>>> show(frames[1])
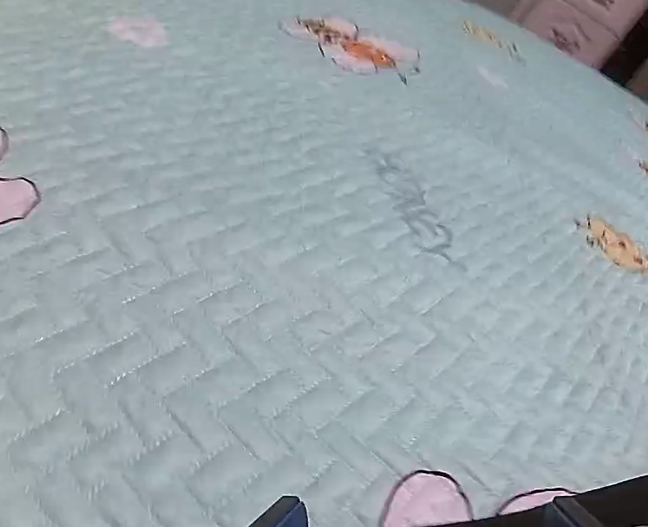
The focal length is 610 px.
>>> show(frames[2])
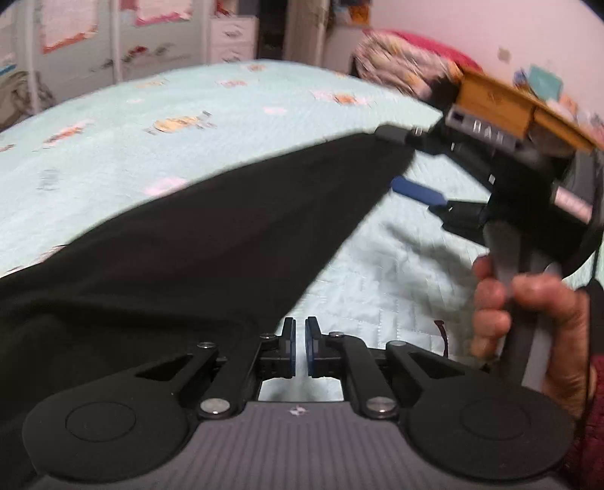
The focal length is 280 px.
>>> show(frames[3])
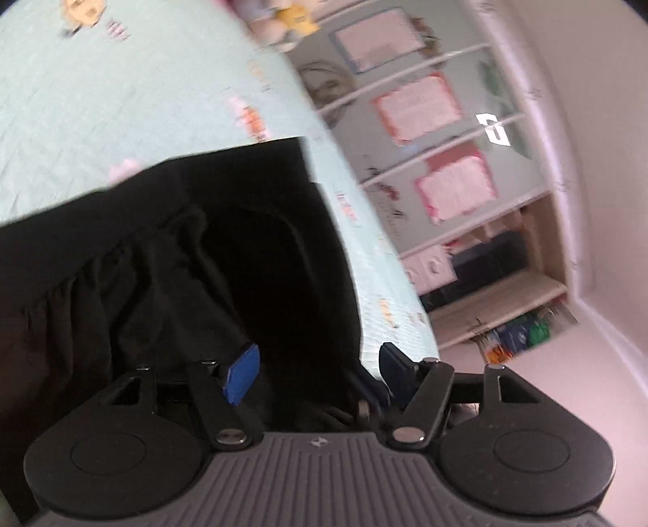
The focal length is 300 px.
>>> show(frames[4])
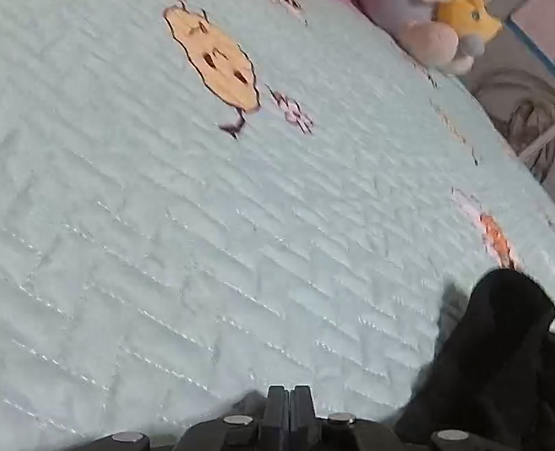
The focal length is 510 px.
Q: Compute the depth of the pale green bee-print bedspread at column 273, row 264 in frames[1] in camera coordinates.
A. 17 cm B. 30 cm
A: B. 30 cm
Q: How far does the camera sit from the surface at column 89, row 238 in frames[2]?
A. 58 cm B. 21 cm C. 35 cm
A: B. 21 cm
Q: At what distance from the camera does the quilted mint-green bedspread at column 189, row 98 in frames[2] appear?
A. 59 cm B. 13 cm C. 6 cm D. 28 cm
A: A. 59 cm
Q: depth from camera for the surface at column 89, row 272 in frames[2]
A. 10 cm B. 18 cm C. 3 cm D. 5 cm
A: B. 18 cm
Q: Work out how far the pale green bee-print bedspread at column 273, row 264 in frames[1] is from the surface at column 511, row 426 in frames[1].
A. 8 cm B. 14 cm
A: B. 14 cm
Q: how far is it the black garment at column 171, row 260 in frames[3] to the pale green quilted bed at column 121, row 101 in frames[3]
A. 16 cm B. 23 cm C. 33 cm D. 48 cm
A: A. 16 cm
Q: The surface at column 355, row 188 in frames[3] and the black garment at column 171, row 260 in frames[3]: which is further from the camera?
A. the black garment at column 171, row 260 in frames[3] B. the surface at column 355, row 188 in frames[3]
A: B. the surface at column 355, row 188 in frames[3]
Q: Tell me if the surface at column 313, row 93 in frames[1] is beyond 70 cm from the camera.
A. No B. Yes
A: A. No
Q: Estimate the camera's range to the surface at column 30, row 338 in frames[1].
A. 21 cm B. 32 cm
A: A. 21 cm
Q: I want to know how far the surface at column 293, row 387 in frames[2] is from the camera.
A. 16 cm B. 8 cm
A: A. 16 cm
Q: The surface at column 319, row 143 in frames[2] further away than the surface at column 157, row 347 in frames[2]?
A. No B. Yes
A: B. Yes
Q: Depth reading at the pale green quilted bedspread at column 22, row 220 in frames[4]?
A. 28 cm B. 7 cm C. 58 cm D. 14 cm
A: D. 14 cm
